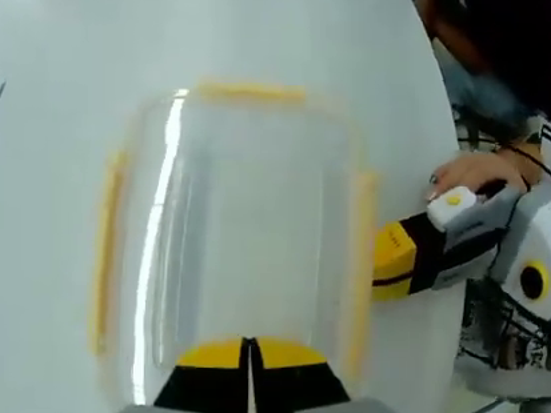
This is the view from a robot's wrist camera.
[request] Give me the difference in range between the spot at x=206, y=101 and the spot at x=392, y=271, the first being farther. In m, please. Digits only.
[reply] 0.080
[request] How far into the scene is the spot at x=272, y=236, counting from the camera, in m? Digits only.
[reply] 0.213
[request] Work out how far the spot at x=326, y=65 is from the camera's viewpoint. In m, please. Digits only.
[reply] 0.252
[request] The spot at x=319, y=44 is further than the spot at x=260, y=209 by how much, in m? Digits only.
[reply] 0.042
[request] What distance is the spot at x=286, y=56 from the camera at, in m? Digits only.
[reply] 0.250
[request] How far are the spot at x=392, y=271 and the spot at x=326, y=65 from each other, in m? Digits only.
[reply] 0.203
